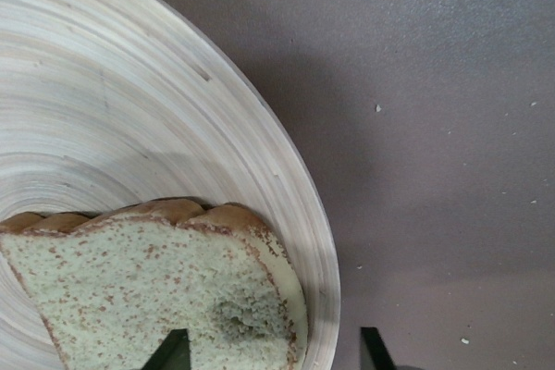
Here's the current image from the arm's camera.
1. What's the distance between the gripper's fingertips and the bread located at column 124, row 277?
74 millimeters
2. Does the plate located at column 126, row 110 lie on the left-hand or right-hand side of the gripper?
Left
